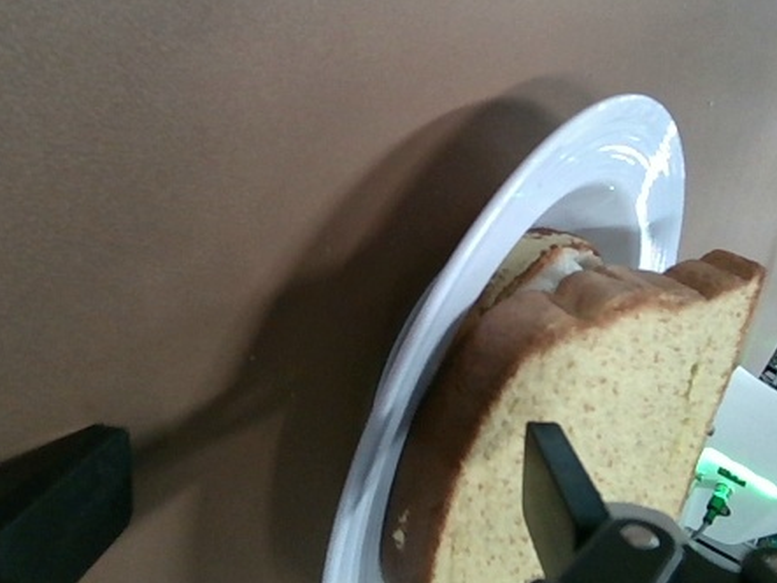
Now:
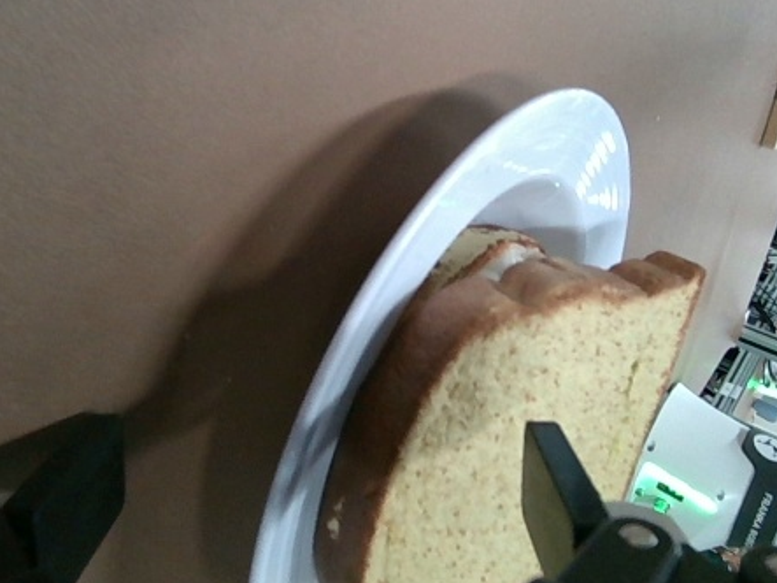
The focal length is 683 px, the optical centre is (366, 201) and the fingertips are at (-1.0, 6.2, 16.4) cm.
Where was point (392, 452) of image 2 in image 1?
[454, 467]
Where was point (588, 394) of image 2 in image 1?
[647, 400]
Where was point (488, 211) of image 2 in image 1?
[543, 218]
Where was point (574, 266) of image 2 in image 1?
[630, 273]
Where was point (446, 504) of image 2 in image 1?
[508, 514]
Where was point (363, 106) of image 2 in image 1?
[416, 123]
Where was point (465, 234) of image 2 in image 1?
[520, 242]
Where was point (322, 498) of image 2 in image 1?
[387, 508]
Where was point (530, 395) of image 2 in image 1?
[589, 405]
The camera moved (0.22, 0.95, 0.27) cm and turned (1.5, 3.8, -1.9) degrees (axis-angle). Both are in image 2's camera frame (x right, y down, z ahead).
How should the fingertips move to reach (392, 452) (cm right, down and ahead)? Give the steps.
In image 1: (454, 467)
Lens distortion: small
Without the rotation = (454, 467) rotated by (-1.5, -3.8, 1.9) degrees = (400, 488)
Shift in y = 488 - 452 = 36 px
Pixels from centre = 488 - 201 = 287 px
Depth = (focal length * move down - pixels from centre * move ahead) / shift = (683 * 0.95 - 287 * 0.27) / 36 = (648.85 - 77.49) / 36 = 571.36 / 36 = 15.9 cm
Right of the camera = (x - centre x) * depth / focal length = (392 - 366) * 15.9 / 683 = 0.6 cm
Down from the camera = (y - centre y) * depth / focal length = (452 - 201) * 15.9 / 683 = 5.8 cm
From the fingertips = (right, down, depth) - fingertips = (0.6, 5.8, 15.9) - (-1.0, 6.2, 16.4) = (1.6, -0.4, -0.5) cm
Between the fingers? yes
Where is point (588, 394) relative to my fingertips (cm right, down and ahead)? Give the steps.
In image 1: (647, 400)
Lens distortion: small
Without the rotation = (647, 400) rotated by (-1.5, -3.8, 1.9) degrees = (591, 423)
Shift in y = 423 - 394 = 29 px
Pixels from centre = 423 - 201 = 222 px
Depth = (focal length * move down - pixels from centre * move ahead) / shift = (683 * 0.95 - 222 * 0.27) / 29 = (648.85 - 59.94) / 29 = 588.91 / 29 = 20.3 cm
Right of the camera = (x - centre x) * depth / focal length = (588 - 366) * 20.3 / 683 = 6.6 cm
Down from the camera = (y - centre y) * depth / focal length = (394 - 201) * 20.3 / 683 = 5.7 cm
From the fingertips = (right, down, depth) - fingertips = (6.6, 5.7, 20.3) - (-1.0, 6.2, 16.4) = (7.6, -0.5, 3.9) cm
Between the fingers? no
